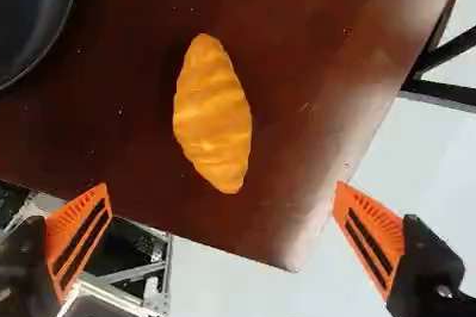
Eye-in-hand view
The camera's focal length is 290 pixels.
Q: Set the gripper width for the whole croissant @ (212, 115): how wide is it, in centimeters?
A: I'd estimate 6.6 centimeters.
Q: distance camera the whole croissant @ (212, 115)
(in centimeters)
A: I'd estimate 22.7 centimeters.
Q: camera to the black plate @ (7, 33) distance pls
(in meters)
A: I'd say 0.237 meters.
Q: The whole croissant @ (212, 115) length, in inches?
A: Roughly 4.8 inches.
